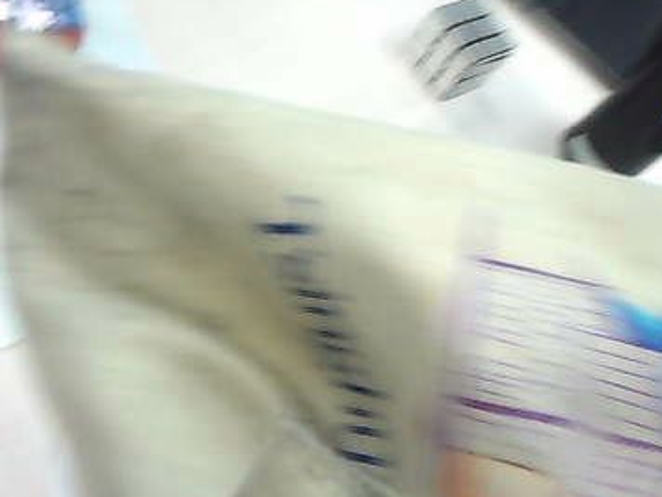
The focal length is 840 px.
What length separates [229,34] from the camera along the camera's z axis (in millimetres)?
674

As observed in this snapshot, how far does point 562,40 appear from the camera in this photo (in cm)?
81.7

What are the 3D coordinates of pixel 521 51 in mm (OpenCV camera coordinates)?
(183, -189, 798)

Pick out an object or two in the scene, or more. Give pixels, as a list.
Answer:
- bag (203,356)

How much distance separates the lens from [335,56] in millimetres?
707

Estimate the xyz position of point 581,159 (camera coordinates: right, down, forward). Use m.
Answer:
(0.224, -0.080, 0.739)

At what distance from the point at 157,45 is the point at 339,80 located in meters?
0.146

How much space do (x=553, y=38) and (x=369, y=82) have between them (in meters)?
0.230

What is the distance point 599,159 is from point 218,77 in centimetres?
33.4

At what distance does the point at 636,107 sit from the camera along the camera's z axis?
0.677 m

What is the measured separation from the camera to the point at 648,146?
2.279ft

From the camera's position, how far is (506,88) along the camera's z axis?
767 mm

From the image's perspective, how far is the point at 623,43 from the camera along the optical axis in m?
0.830

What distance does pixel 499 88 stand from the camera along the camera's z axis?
76.4 cm
